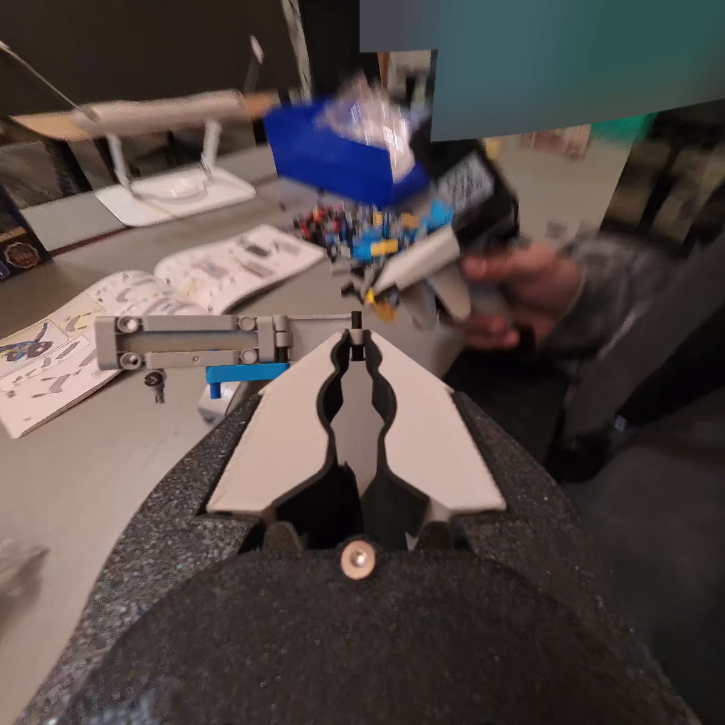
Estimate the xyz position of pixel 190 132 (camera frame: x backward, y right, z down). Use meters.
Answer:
(-2.693, -1.526, -2.034)

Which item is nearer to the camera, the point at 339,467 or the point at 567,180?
the point at 339,467

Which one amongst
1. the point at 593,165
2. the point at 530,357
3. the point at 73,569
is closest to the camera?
the point at 73,569

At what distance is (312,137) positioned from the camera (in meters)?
0.523

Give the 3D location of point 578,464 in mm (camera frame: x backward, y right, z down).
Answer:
(-220, 156, 74)

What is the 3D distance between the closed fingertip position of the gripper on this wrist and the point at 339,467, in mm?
124

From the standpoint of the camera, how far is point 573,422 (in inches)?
9.54

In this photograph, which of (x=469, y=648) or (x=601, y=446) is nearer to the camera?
(x=469, y=648)

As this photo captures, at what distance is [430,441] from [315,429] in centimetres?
3.1

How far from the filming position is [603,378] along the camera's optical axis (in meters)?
0.231

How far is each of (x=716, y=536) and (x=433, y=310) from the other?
0.637ft

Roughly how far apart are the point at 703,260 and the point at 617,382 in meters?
0.096

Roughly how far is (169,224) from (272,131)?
271 millimetres

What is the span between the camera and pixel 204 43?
0.408 m

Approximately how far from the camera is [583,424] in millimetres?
227

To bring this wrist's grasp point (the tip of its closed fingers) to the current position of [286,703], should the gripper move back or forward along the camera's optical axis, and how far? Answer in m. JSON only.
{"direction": "back", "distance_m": 0.115}

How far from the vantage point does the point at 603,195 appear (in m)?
0.670

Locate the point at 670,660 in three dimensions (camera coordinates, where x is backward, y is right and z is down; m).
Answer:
(-0.132, 0.134, 0.129)

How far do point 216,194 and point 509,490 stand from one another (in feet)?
2.128

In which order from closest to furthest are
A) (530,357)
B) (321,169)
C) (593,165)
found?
(530,357) → (321,169) → (593,165)

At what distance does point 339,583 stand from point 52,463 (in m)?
0.286

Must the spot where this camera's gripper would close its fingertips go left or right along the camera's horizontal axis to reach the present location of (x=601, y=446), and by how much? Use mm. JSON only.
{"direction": "right", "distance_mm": 169}

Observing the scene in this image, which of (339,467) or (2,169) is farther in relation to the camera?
(2,169)

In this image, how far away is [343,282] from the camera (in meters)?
0.397

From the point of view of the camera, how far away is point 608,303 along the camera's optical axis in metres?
0.249

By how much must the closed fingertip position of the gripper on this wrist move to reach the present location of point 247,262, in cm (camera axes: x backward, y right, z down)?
(-24.7, -15.1, -11.7)

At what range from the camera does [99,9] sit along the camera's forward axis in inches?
13.40
